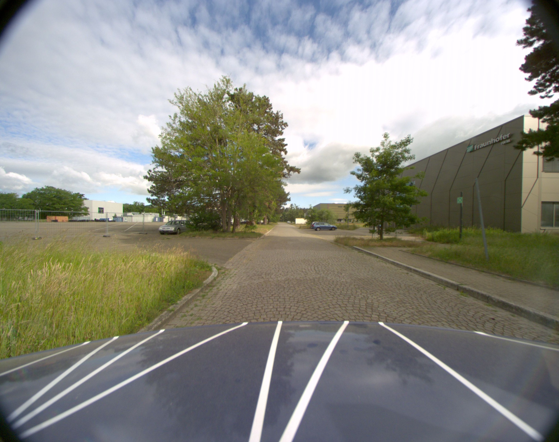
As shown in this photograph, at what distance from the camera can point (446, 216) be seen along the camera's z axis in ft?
75.3

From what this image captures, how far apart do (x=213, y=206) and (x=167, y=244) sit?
899cm

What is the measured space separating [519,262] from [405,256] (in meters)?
3.54

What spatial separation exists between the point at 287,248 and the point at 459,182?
72.6 feet

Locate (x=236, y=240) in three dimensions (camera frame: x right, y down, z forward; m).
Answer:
(-3.66, 1.42, 16.21)

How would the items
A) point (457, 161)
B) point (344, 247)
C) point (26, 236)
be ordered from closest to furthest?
point (344, 247) < point (26, 236) < point (457, 161)

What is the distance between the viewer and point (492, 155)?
18006mm

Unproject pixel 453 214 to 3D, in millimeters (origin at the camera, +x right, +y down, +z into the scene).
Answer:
(19516, -972, 22183)

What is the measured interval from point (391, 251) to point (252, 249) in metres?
7.75

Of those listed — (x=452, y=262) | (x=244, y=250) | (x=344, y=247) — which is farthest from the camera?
(x=344, y=247)

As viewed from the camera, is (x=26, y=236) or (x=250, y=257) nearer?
(x=250, y=257)

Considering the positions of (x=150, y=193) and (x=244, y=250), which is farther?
(x=150, y=193)

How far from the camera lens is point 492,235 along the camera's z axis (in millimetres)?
14957

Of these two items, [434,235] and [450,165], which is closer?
[434,235]

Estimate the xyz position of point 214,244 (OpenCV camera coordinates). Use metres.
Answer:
(-4.45, 1.44, 13.22)

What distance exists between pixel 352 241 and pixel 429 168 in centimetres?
2088

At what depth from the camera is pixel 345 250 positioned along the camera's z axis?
38.0 ft

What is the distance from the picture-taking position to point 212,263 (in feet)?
25.7

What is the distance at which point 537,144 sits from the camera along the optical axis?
734 centimetres

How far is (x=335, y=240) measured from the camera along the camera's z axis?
631 inches

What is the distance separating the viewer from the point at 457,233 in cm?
1489

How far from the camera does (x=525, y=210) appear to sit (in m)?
15.7

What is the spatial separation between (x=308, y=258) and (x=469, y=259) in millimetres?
5650
